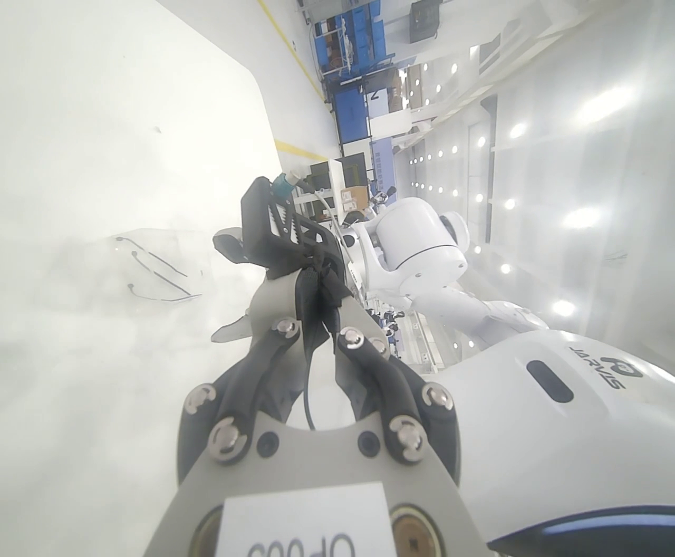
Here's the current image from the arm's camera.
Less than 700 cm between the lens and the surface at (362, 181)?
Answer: Yes.
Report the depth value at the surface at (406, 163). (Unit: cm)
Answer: 621.2
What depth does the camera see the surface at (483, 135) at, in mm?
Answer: 5261
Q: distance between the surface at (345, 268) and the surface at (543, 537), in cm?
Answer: 37.9
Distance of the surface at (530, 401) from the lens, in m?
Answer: 0.317
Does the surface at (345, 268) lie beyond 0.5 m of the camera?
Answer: No.
